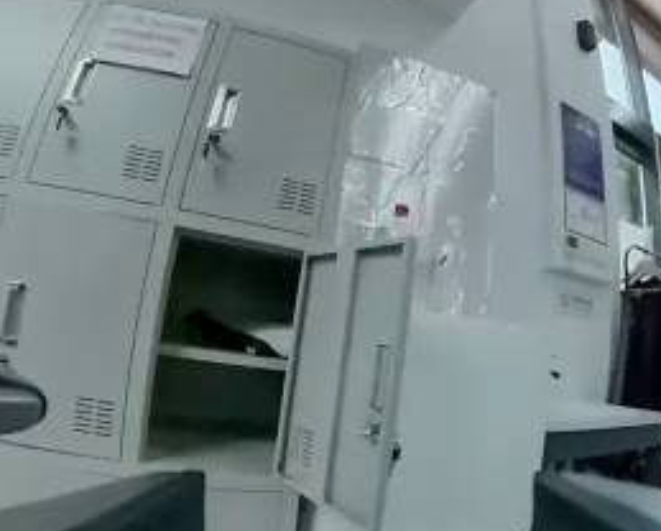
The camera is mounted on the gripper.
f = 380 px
**Question:** Does the camera see point <509, 384> from a shorter distance than point <366, 412>?
**Answer:** no

**Question:** Does the camera see point <524, 34> from a shorter distance than point <435, 141>?
**Answer:** no

**Question:** Does the camera see point <601, 139> from a shorter distance than point <282, 6>?
**Answer:** no

**Question:** For this image, is point <315, 131> less than 100 cm away from the camera?
**Answer:** yes

**Question:** How far is point <282, 6> from point <366, 412>? A rough figure will do.
**Answer:** The segment joining point <282, 6> and point <366, 412> has a length of 142 cm.

